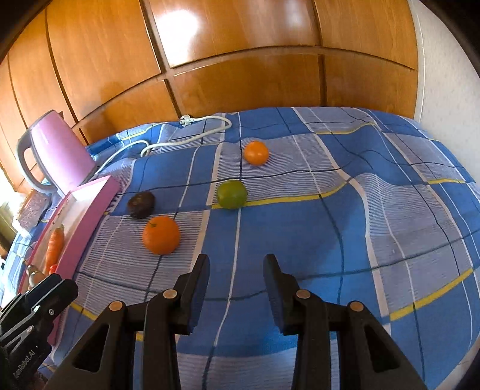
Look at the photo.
[request] Is the dark round fruit near (141, 205) positioned on the right or on the left of the small orange fruit near (256, 152), as seen in the image?
[reply] left
[request] Is the small orange fruit near (256, 152) narrow enough to fit between gripper fingers opened all the way to 46 mm? Answer yes or no.
[reply] yes
[request] Horizontal position check: is the dark round fruit near (141, 205) right or left of the green fruit near (231, 194) in the image?
[reply] left
